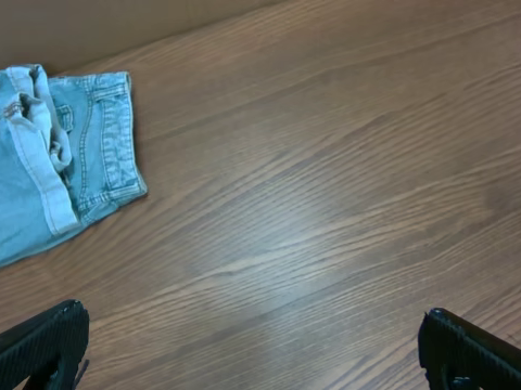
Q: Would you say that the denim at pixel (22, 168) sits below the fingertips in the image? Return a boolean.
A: false
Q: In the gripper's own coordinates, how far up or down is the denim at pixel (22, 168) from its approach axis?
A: down by 0.083 m
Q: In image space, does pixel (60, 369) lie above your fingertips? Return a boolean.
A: false
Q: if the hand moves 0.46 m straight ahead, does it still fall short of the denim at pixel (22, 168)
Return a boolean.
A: false
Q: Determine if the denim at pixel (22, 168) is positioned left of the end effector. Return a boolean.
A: true
